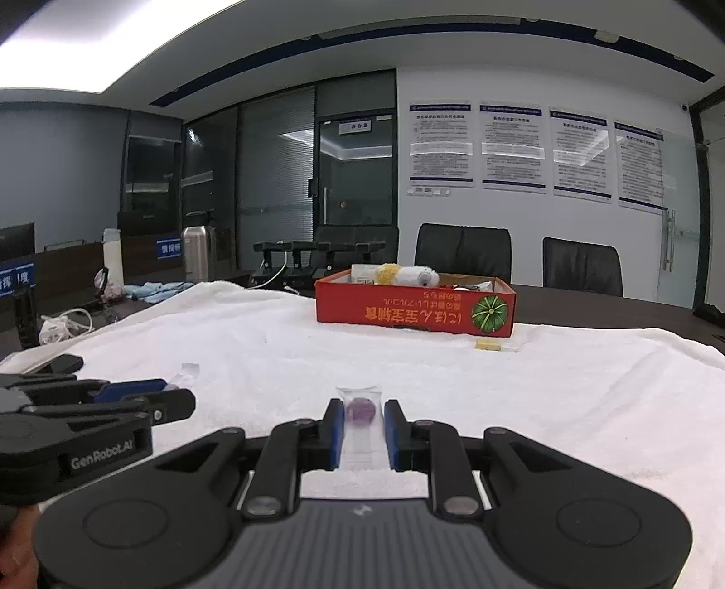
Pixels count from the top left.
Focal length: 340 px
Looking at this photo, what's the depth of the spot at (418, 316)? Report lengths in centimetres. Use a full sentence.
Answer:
Seen from the camera, the spot at (418, 316) lies at a depth of 51.9 centimetres.
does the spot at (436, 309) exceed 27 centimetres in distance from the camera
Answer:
yes
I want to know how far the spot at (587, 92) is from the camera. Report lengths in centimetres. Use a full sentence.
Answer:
The depth of the spot at (587, 92) is 201.5 centimetres.
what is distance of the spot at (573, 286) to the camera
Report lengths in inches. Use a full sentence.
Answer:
Measured from the camera, the spot at (573, 286) is 58.5 inches away.
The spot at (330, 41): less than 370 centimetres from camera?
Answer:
yes
